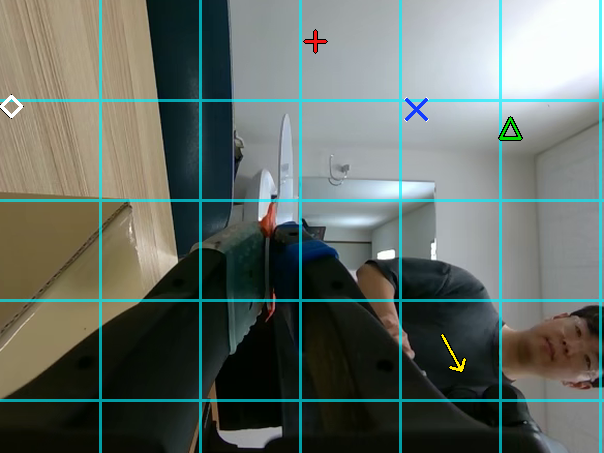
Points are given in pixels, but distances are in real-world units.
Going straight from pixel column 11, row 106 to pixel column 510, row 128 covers 2.3 metres.
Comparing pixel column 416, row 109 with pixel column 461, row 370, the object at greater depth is pixel column 416, row 109.
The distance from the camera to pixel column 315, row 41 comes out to 1.5 metres.
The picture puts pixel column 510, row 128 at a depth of 2.1 metres.
